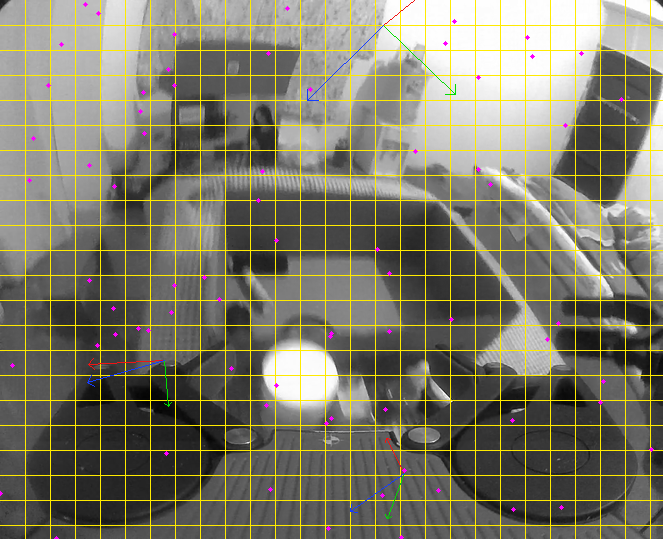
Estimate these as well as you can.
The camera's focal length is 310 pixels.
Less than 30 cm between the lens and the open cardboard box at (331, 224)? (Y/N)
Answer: N
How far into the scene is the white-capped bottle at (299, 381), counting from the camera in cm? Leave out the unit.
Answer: 19.9
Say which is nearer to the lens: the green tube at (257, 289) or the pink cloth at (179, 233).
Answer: green tube
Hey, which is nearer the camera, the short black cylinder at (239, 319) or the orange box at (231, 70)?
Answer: short black cylinder
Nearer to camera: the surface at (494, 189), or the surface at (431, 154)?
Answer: surface at (494, 189)
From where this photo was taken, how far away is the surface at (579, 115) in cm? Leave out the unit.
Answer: 209.1
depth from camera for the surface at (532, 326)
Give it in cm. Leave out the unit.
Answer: 44.5
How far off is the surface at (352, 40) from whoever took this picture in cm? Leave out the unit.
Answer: 144.6
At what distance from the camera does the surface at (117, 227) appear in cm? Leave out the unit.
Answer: 107.7
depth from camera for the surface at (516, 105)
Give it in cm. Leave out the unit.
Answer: 195.6
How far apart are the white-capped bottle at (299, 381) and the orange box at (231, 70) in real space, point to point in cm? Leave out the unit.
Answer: 108.3
